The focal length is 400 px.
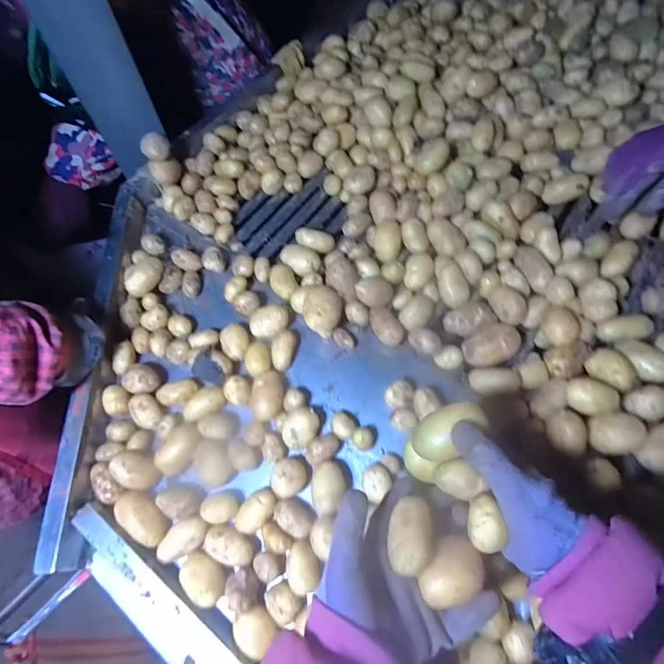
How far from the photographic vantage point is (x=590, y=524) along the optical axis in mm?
288

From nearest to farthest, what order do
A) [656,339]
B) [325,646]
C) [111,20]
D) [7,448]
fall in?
[325,646], [656,339], [7,448], [111,20]

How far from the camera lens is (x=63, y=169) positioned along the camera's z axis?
2.466ft

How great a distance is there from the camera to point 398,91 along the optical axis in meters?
0.703

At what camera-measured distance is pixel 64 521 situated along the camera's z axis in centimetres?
45.2

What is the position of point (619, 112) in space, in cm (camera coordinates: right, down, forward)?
(44.6, -34.0, 62.5)

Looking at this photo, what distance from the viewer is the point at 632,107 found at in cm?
63.9

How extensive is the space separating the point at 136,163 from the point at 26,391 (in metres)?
0.523

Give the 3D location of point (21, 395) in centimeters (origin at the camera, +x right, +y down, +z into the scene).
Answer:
(-33.6, 6.9, 43.7)

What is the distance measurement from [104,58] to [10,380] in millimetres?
543

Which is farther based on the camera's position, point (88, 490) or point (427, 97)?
point (427, 97)

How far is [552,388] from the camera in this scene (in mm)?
480

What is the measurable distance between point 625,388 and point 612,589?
0.890 ft

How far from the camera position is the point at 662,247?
0.578 m

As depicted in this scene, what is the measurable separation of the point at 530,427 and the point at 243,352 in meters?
0.362

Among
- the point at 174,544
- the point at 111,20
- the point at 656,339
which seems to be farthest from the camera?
the point at 111,20

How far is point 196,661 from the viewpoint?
41.0cm

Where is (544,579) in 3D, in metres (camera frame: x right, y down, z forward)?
(0.151, 0.175, 0.286)

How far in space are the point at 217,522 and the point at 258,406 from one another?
0.135 meters

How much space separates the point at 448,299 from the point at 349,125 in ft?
1.297

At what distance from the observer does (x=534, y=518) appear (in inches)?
11.53

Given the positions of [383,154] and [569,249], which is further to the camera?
[383,154]
